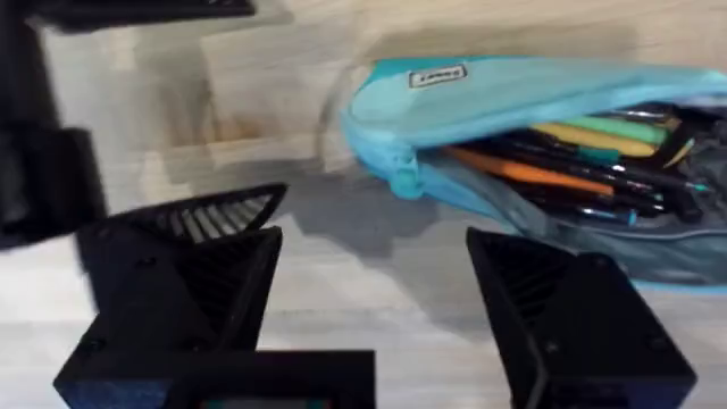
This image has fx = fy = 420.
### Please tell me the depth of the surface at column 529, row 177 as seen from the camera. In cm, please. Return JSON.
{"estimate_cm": 25.0}

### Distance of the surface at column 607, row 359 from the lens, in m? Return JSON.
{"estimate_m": 0.103}

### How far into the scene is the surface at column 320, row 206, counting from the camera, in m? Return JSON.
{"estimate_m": 0.308}

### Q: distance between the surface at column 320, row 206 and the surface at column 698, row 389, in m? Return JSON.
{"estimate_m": 0.301}

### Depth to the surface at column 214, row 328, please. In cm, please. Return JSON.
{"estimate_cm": 11.6}

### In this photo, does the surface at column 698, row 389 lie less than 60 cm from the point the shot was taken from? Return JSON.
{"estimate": true}

